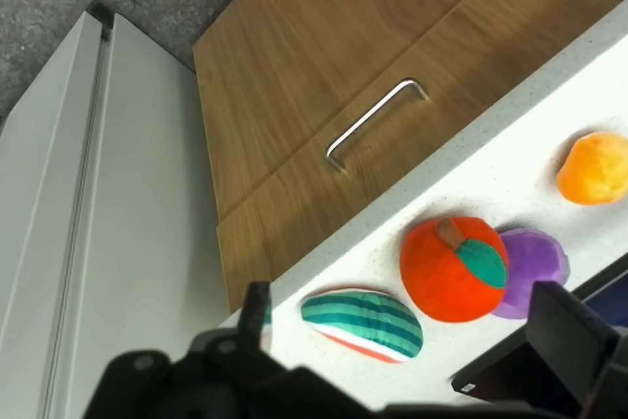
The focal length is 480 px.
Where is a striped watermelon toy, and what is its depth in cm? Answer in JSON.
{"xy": [362, 319], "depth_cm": 38.4}
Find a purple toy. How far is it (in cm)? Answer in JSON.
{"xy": [534, 267], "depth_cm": 37.0}
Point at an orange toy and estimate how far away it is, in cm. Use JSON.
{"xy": [600, 168], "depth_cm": 33.3}
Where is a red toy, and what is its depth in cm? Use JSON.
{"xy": [441, 273], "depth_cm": 34.2}
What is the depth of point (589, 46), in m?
0.33
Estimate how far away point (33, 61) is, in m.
1.09
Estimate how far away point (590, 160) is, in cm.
33.6
